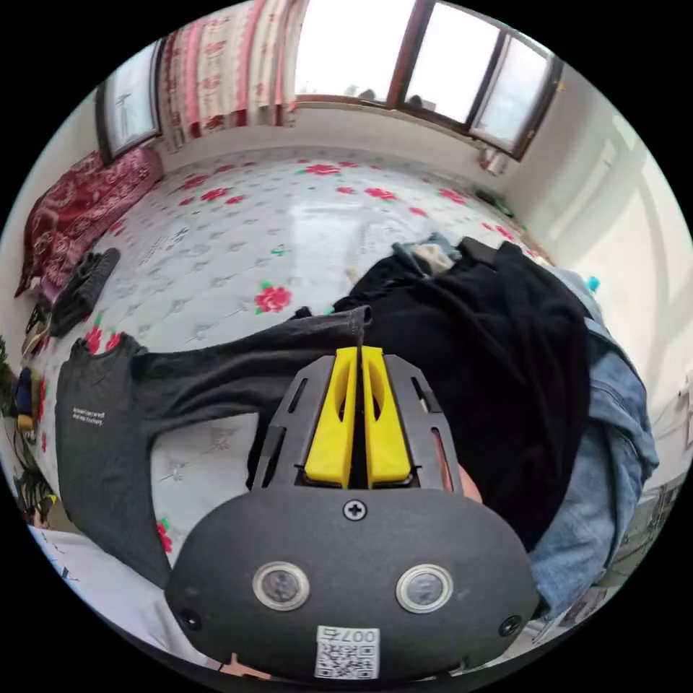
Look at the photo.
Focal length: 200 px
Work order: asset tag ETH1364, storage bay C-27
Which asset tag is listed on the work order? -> ETH1364
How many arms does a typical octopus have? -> A typical octopus has eight arms.
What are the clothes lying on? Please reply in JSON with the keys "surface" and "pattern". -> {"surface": "pale covering", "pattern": "red flowers with green leaves"}
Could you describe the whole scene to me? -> A fisheye view looks past a black gripper with yellow tips toward a pale surface printed with red flowers. A dark long-sleeved top lies spread out on the left, while black clothing and blue denim are heaped on the right. Behind them are white walls, patterned curtains and bright windows.
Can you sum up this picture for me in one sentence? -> A gripper with yellow fingertips is held over a flower-patterned surface with dark clothes and denim on it, in a bright room with windows.
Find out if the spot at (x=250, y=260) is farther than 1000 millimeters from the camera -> no
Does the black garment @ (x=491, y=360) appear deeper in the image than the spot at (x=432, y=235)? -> no
